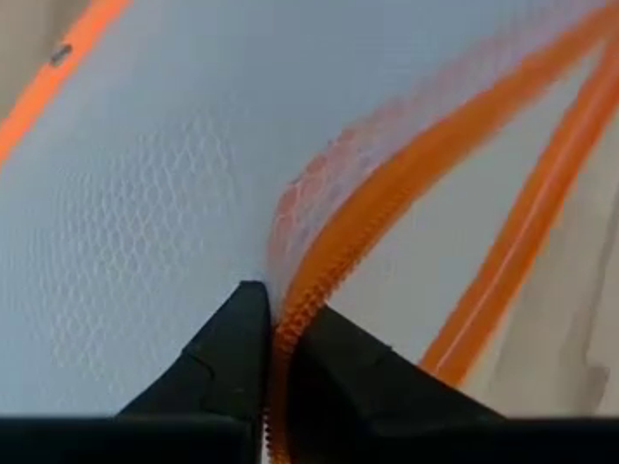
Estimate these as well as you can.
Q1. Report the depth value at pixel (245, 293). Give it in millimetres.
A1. Approximately 97mm.

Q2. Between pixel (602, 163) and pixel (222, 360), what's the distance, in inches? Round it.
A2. About 15in, straight-line.

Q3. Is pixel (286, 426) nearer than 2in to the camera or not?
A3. No

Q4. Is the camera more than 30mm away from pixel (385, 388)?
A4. Yes

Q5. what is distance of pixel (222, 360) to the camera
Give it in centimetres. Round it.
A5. Somewhere near 7cm.

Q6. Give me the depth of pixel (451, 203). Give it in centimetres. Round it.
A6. I'd say 37cm.

